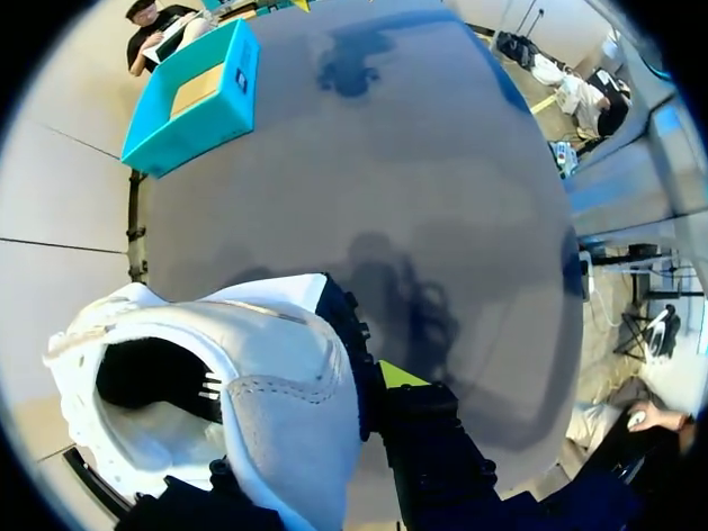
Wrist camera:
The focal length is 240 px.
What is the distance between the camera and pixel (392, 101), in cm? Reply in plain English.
38.9 centimeters.
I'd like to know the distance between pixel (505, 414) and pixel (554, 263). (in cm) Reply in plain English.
Looks like 32.1 centimeters.
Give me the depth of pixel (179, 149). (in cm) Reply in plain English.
It's about 36.1 centimeters away.
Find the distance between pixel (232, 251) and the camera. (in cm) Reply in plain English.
I'd say 39.7 centimeters.
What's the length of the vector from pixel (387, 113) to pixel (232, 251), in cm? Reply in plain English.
39.2 centimeters
